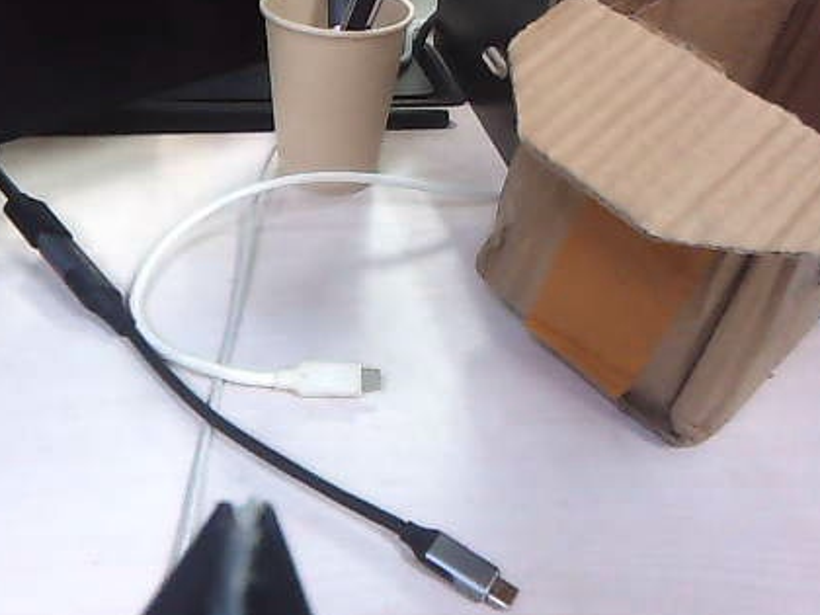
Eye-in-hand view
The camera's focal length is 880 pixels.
### Would you say the paper box at (733, 98) is left or right of the gripper?
Relative to the gripper, the paper box at (733, 98) is on the right.

### Distance from the jaw tips to the paper box at (733, 98) along the approach axis, in millimetres?
The forward offset of the paper box at (733, 98) from the gripper's fingertips along the gripper's axis is 157 mm.

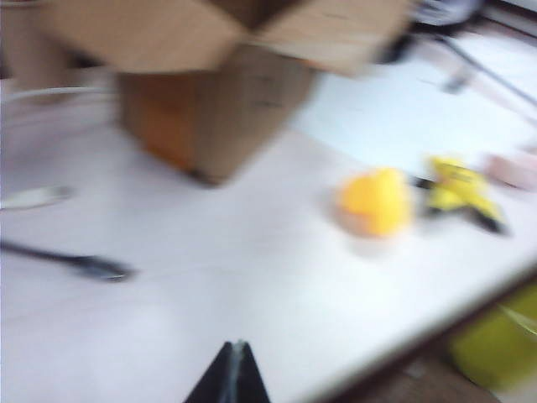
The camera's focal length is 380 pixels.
### Would you say the bright yellow toy at (377, 195) is left or right of the gripper?
Relative to the gripper, the bright yellow toy at (377, 195) is on the right.

### Distance from the jaw tips to the bright yellow toy at (377, 195) along the approach axis, in millimetres?
The forward offset of the bright yellow toy at (377, 195) from the gripper's fingertips along the gripper's axis is 156 mm.

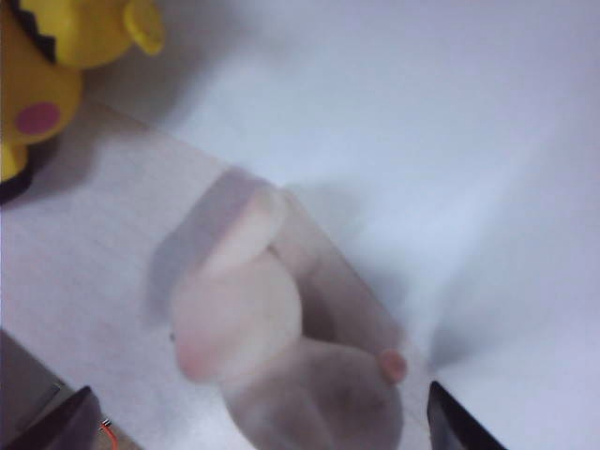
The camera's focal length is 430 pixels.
### Would you say the bright yellow toy at (57, 37) is left or right of the gripper?
Relative to the gripper, the bright yellow toy at (57, 37) is on the left.

### Distance from the jaw tips to the bright yellow toy at (57, 37) along the approach axis, in millimetres?
The forward offset of the bright yellow toy at (57, 37) from the gripper's fingertips along the gripper's axis is 19 mm.

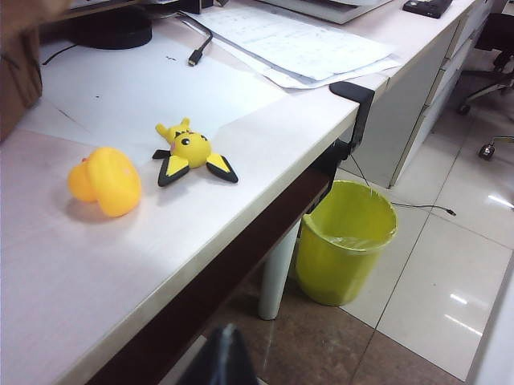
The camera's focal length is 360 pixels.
### Would you say the bright yellow toy at (106, 178) is left or right of the gripper?
Relative to the gripper, the bright yellow toy at (106, 178) is on the left.

### Distance from the jaw tips to the bright yellow toy at (106, 178) along the approach axis, in millimetres?
The forward offset of the bright yellow toy at (106, 178) from the gripper's fingertips along the gripper's axis is 148 mm.

